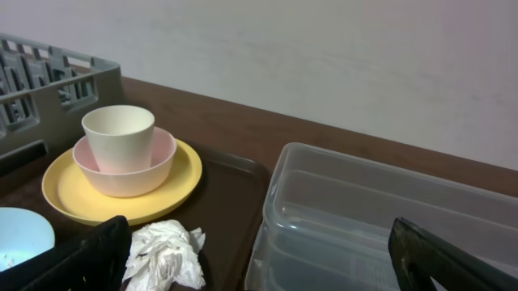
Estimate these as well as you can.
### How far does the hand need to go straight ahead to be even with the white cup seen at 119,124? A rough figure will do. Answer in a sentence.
Projected onto the approach axis, the distance from the fingertips to the white cup seen at 119,124 comes to 23cm.

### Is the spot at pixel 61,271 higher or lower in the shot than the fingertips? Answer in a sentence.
In the shot, the spot at pixel 61,271 appears lower than the fingertips.

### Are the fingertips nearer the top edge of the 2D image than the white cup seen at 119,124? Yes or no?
No.

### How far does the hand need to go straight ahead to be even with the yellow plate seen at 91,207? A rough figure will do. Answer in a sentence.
Projected onto the approach axis, the distance from the fingertips to the yellow plate seen at 91,207 comes to 16cm.

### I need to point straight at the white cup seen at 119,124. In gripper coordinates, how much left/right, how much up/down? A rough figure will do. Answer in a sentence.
The in-plane displacement from the gripper axis to the white cup seen at 119,124 amounts to 17cm to the left and 4cm down.

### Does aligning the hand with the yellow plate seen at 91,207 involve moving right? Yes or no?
no

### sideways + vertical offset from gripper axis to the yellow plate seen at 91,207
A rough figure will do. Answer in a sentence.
To line the gripper up with the yellow plate seen at 91,207 in its own frame, it should move 19cm to the left and 12cm down.

